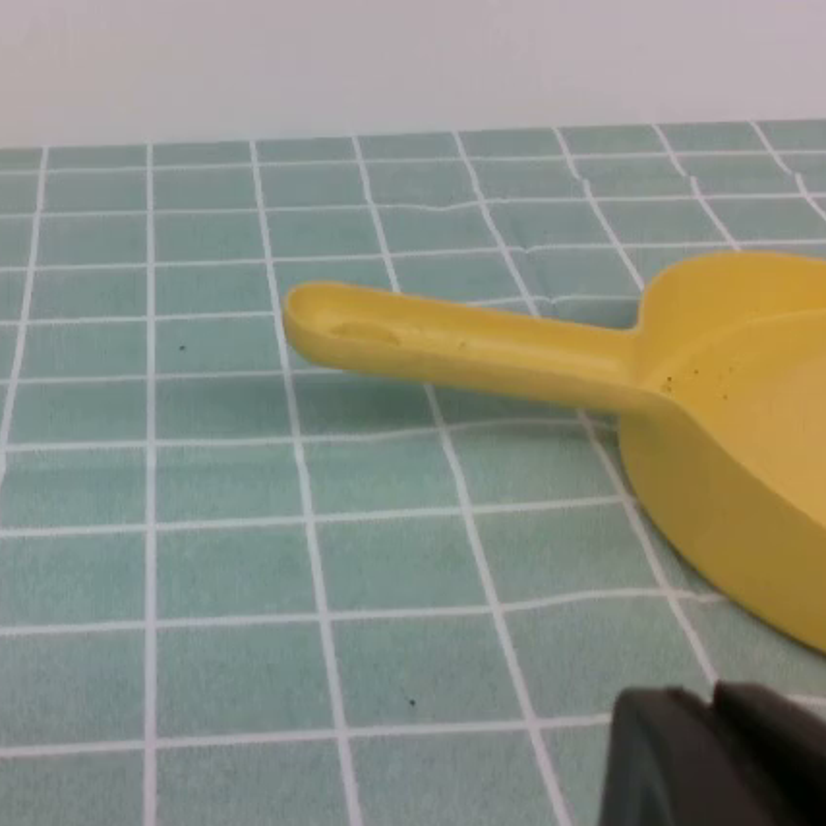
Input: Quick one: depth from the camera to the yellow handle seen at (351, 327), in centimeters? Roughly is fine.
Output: 34
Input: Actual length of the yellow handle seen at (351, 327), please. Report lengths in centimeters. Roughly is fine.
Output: 11
